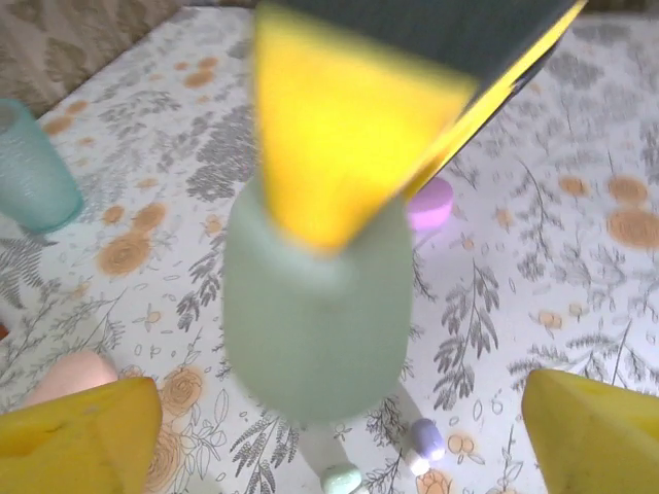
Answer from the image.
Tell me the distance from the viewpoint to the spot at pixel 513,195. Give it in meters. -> 0.324
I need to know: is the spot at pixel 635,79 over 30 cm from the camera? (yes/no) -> Yes.
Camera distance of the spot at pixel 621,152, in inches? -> 13.3
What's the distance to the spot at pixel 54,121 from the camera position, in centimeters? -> 49.4
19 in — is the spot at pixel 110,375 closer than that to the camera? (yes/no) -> Yes.
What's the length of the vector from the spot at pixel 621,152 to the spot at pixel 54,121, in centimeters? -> 61.7
